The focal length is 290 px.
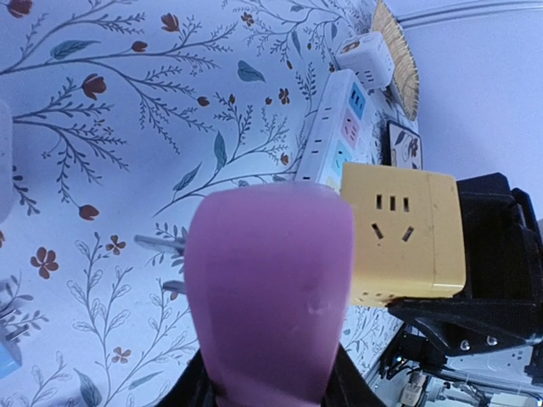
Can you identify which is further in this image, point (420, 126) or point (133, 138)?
point (420, 126)

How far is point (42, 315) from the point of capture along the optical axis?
121 mm

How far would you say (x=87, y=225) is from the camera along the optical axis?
0.473ft

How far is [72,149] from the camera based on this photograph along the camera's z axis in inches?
5.34

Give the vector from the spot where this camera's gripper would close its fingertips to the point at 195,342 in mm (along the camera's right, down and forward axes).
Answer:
(-57, 58, 106)

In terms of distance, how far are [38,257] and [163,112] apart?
0.391 ft

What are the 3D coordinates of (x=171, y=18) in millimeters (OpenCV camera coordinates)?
(-70, -131, 172)

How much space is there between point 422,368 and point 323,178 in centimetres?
54.8

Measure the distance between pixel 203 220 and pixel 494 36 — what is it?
0.792 m

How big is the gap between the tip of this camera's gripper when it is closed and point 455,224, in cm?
9.4

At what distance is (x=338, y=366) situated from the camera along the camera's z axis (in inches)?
2.86

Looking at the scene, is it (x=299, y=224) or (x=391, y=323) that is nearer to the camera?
(x=299, y=224)

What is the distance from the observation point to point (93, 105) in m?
0.142

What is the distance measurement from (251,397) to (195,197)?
0.500ft

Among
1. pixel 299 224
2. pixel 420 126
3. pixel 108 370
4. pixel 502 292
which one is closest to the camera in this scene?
pixel 299 224

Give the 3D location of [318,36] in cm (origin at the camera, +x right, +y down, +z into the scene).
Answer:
(5.8, -19.3, 30.3)

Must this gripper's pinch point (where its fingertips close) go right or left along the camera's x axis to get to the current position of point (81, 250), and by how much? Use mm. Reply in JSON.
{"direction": "left", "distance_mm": 108}

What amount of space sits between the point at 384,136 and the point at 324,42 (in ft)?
0.663

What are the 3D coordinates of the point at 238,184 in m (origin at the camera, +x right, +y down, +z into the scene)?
(-0.024, -0.012, 0.227)

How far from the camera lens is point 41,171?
12.3 centimetres

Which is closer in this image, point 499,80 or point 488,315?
point 488,315

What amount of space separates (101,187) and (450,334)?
22.0 cm

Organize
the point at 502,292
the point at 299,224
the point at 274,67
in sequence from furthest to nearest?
the point at 274,67 → the point at 502,292 → the point at 299,224

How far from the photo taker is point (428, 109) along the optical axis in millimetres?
630

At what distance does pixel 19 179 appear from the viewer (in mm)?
114

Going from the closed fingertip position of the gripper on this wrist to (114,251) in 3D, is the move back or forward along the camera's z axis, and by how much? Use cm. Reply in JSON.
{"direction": "forward", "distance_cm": 6.3}

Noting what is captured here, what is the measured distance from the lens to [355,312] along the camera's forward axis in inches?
15.61
